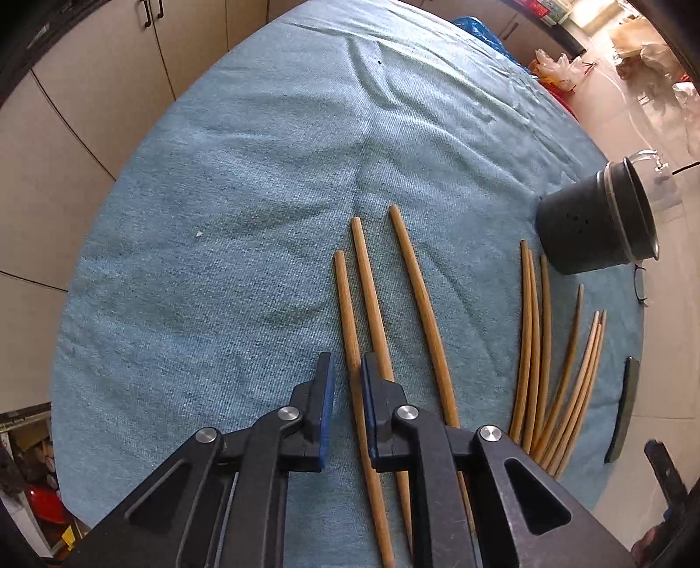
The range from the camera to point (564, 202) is 15.2 centimeters.
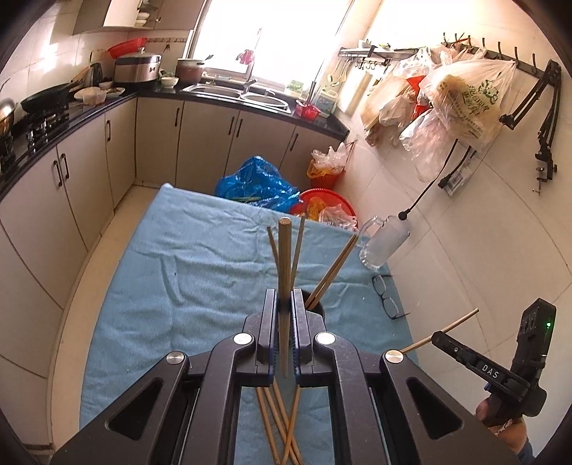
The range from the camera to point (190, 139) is 124.7 centimeters.
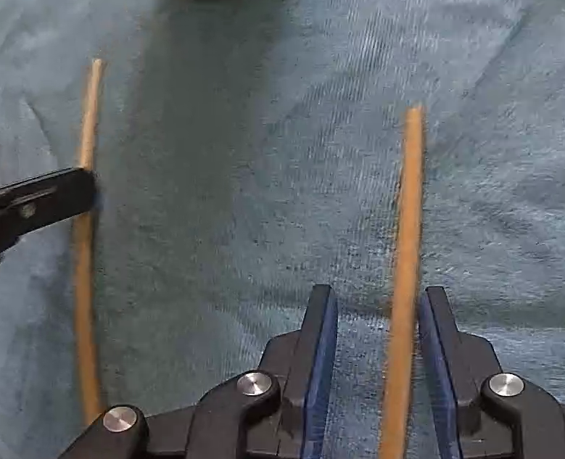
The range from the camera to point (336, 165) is 14.2 centimeters.
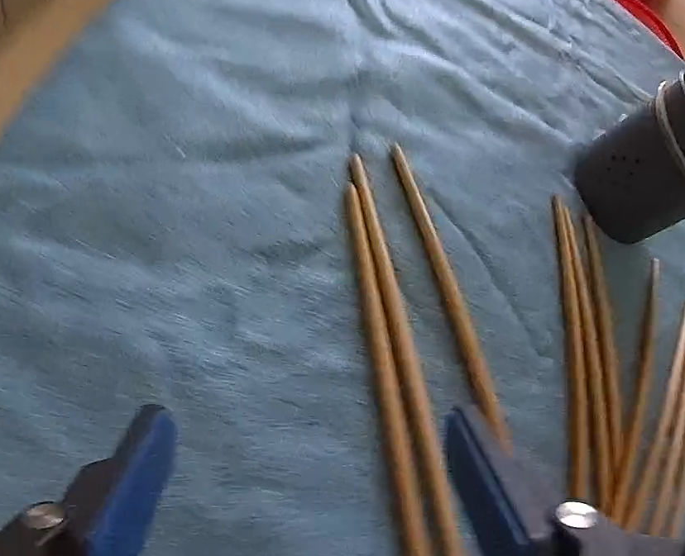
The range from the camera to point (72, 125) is 19.1 centimeters.
